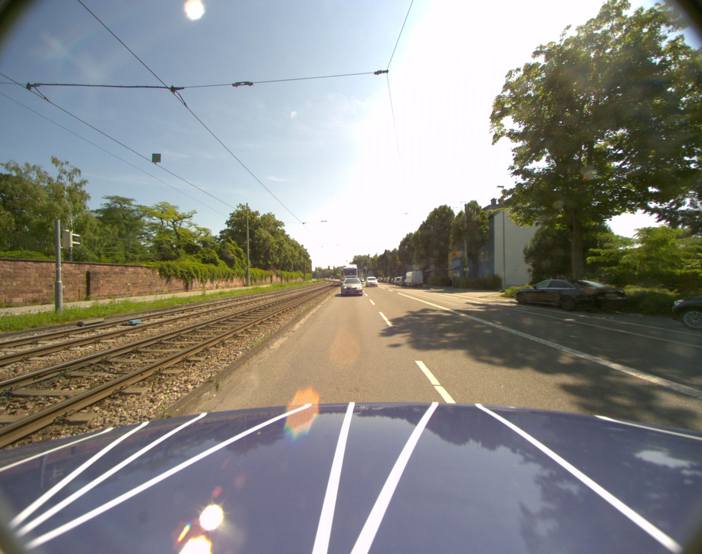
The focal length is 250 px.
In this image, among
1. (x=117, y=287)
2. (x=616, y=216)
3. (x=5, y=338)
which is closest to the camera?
(x=5, y=338)

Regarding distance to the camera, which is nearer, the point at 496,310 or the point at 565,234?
the point at 496,310

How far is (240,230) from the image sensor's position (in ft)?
175

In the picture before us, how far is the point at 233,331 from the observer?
786 centimetres

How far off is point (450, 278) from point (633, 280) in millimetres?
24647

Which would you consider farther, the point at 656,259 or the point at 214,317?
the point at 656,259

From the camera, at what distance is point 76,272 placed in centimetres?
1289

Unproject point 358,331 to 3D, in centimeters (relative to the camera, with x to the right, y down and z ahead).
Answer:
(20, 155, 734)

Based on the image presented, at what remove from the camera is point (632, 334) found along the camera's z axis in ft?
23.1

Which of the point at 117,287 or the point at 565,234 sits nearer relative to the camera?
the point at 117,287

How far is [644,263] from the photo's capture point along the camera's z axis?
44.6 ft

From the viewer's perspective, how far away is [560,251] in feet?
62.2

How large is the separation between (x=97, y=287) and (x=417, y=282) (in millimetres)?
36238

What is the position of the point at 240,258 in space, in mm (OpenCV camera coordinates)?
(-14686, -2744, 32215)

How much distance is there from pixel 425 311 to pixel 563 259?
1512 centimetres

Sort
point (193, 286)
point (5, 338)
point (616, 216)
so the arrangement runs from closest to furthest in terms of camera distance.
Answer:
point (5, 338), point (616, 216), point (193, 286)

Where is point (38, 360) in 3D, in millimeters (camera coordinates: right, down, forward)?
(-6313, 1621, 4956)

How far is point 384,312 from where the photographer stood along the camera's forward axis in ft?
35.9

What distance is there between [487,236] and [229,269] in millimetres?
33128

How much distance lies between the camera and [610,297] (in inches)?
395

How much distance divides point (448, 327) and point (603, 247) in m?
19.1

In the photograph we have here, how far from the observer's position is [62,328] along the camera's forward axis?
740 centimetres

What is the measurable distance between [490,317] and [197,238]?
163 feet
